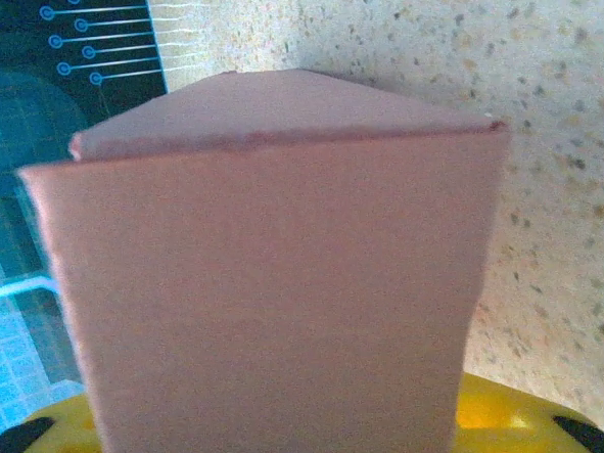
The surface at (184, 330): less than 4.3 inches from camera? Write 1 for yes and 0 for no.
1
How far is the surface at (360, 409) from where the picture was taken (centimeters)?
approximately 5.6 centimeters
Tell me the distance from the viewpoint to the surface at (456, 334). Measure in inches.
approximately 2.1 inches
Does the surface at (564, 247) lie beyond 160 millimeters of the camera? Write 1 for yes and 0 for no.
0
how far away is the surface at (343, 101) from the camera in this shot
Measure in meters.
approximately 0.066 meters
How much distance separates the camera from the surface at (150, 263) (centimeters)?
approximately 4.5 centimeters
